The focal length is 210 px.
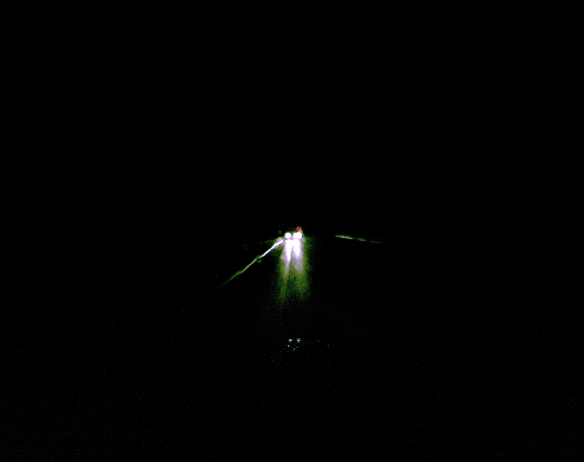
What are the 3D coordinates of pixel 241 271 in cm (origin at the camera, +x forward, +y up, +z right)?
(842, -157, -213)

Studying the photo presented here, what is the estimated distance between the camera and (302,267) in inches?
372

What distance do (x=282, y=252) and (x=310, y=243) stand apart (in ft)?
26.6

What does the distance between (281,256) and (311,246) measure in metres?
7.45

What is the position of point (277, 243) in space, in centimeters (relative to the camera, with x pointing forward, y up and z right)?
(2674, -133, -199)

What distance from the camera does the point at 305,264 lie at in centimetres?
1020

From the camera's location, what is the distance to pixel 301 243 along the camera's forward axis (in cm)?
2543

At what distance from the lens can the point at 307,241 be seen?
2841 cm

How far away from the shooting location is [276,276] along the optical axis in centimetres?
778

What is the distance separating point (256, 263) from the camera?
11.5 meters

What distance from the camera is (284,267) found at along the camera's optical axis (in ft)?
31.2

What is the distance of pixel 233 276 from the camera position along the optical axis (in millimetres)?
7417

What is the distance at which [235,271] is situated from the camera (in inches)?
315

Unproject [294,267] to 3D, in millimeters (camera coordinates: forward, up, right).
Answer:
(9631, -1622, 48)
